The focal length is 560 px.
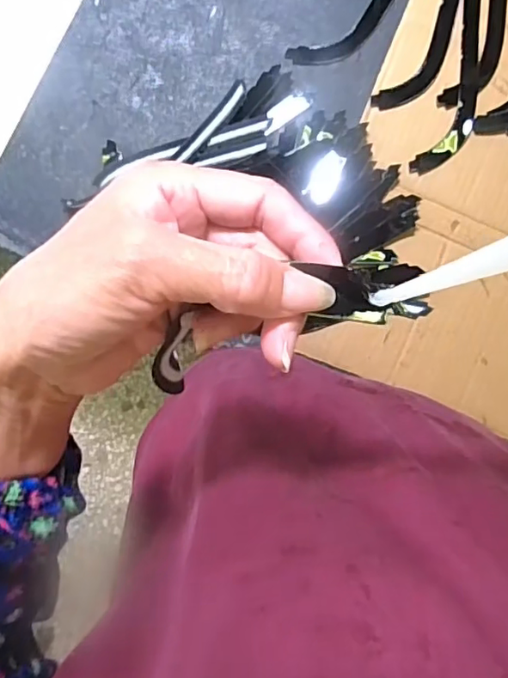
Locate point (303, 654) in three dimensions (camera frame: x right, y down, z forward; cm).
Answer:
(1.7, 10.1, 18.8)

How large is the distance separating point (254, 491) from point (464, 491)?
0.103 meters

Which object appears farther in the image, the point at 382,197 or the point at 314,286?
the point at 382,197

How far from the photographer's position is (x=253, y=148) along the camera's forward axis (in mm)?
544

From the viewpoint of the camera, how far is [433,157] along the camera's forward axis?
544mm

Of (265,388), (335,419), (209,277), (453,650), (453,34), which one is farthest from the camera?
(453,34)

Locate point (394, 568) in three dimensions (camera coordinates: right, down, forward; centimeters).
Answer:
(5.6, 8.9, 22.2)

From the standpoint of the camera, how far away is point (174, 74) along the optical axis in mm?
542

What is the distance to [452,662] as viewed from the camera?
194mm

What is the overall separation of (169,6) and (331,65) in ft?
0.561

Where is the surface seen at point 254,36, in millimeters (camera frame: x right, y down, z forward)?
(1, -304, 541)

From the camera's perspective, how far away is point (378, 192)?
0.537 m

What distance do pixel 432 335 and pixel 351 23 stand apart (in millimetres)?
328

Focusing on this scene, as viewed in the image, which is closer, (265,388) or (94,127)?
(265,388)

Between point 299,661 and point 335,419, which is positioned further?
point 335,419

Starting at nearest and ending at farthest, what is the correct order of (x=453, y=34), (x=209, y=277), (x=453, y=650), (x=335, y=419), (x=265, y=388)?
(x=209, y=277)
(x=453, y=650)
(x=335, y=419)
(x=265, y=388)
(x=453, y=34)

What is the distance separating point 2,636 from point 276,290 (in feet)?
0.646

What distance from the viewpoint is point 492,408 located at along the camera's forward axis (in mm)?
573

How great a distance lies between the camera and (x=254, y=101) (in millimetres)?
537

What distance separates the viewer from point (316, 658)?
18.6cm

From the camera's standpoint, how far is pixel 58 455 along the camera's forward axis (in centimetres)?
23.8

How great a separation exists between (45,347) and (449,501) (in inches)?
7.63

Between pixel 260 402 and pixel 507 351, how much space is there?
329 mm
